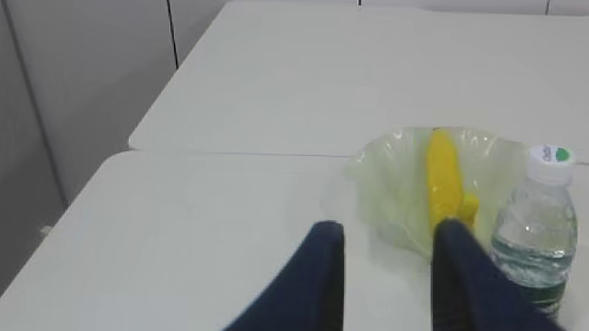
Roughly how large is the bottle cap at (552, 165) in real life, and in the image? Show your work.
True span ≈ 2.9 cm
Opposite edges: (528, 165), (574, 165)
Span in the image = 574 − 528 = 46 px
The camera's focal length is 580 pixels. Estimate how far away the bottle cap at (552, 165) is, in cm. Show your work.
Distance from the camera = focal length × true span / span in the image = 580 × 2.9 / 46 = 36.6 cm
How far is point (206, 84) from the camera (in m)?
0.88
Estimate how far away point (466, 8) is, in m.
1.25
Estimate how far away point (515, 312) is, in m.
0.08
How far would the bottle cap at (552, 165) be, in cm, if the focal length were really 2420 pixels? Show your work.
Distance from the camera = focal length × true span / span in the image = 2420 × 2.9 / 46 = 152.6 cm
